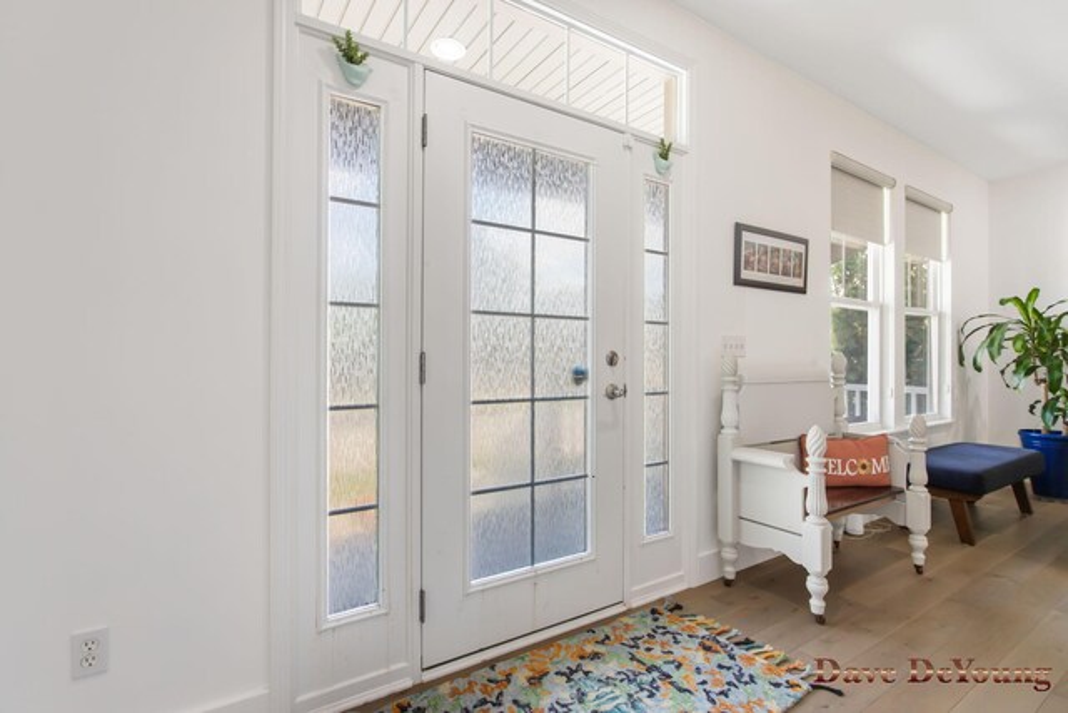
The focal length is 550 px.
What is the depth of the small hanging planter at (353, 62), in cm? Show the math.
Edges: (345, 30), (361, 87)
True size: about 18.0 cm
Size in the image = sqrt((361 - 345)^2 + (87 - 30)^2) = 59 px
Depth = focal length * true size / size in the image = 550 * 18.0 / 59 = 167.8 cm
